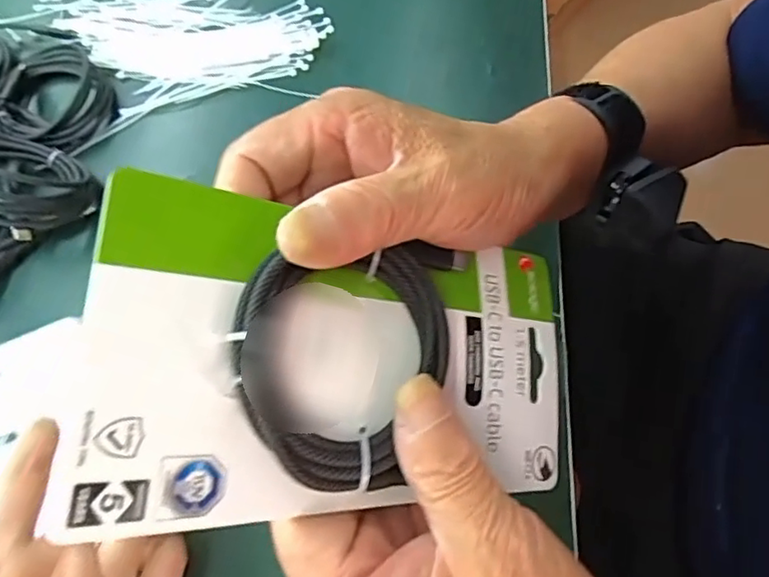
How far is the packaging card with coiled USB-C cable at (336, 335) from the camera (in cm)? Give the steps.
Edge pixels: (55, 381), (562, 381)
True size ≈ 17.5 cm
Apparent size = 562 - 55 = 507 px
Focal length ≈ 590 px
Depth = focal length * true size / apparent size = 590 * 17.5 / 507 = 20.4 cm
